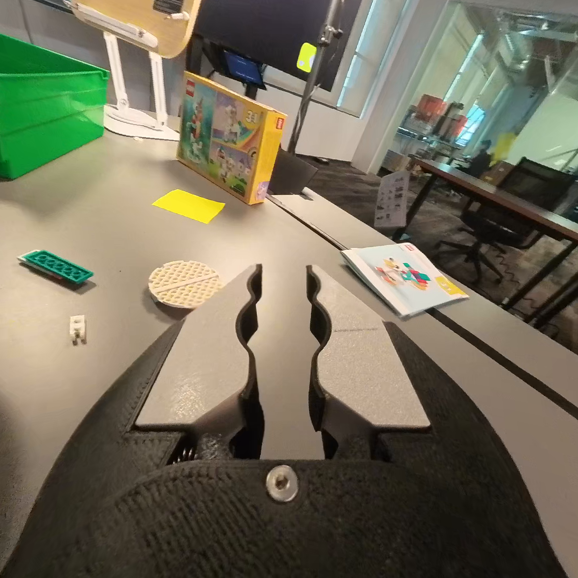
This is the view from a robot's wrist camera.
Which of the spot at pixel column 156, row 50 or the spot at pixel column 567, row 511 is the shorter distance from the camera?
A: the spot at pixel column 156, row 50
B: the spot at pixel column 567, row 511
B

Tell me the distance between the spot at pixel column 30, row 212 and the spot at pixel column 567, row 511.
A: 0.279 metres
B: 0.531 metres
B

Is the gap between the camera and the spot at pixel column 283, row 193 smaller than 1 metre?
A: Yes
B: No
A

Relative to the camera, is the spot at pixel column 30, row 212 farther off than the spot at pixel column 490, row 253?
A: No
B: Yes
A

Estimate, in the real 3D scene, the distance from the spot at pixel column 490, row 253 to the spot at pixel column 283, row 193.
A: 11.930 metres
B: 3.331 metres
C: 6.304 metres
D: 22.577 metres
B

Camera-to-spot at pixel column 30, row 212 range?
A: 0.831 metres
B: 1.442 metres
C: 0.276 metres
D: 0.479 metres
C

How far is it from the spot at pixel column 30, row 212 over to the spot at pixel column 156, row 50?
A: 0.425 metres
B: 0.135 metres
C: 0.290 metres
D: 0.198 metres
A

